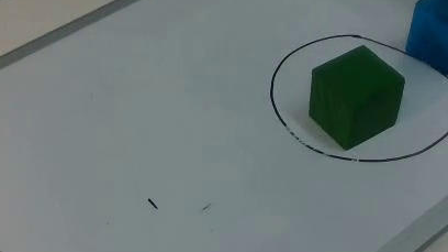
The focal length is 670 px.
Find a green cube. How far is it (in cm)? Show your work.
Position in the image: (357, 89)
Opposite edges: (312, 118), (400, 74)
Apparent size = √((400 - 312)² + (118 - 74)²) = 98 px
Real size ≈ 7.4 cm
Distance from the camera = focal length · real size / apparent size = 670 · 7.4 / 98 = 50.6 cm
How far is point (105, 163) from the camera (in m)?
0.534
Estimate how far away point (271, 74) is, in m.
0.590
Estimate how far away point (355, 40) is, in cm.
61.2
